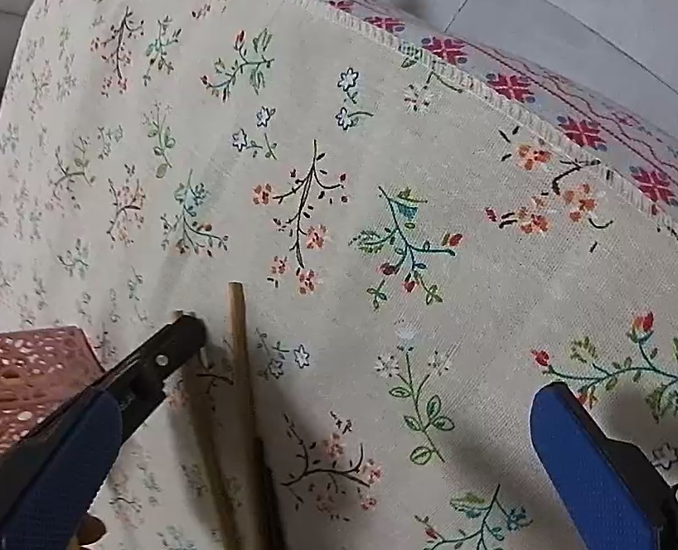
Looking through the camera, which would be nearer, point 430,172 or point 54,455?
point 54,455

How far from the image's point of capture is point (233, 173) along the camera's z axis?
9.08 inches

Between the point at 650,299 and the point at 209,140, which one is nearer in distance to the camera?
the point at 650,299

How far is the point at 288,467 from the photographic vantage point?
22.2 centimetres

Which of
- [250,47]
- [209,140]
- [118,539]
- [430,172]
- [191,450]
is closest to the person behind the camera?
[430,172]

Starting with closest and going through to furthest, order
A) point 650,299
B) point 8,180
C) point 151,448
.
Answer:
point 650,299, point 151,448, point 8,180

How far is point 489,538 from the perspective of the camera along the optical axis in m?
0.16

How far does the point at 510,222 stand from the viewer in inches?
5.96

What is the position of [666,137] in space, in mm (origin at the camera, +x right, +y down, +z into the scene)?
(122, -49, 156)

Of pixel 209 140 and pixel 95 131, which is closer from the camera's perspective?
pixel 209 140

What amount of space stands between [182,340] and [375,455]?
0.356ft

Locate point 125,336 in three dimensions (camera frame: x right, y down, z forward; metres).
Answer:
(-0.136, 0.040, 0.305)

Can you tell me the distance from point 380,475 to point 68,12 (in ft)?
1.39

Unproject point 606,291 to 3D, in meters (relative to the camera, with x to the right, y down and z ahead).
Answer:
(0.077, 0.005, 0.134)

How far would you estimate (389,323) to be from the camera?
0.18 meters

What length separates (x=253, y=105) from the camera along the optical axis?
21.9 cm

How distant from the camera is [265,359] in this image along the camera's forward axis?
22.6 cm

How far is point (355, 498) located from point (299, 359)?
64 millimetres

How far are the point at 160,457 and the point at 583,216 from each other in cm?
27.3

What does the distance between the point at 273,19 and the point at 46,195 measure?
272mm

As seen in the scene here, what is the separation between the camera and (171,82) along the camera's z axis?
0.863 feet

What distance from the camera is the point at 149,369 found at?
0.18 metres

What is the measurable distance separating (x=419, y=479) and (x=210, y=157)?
0.567ft
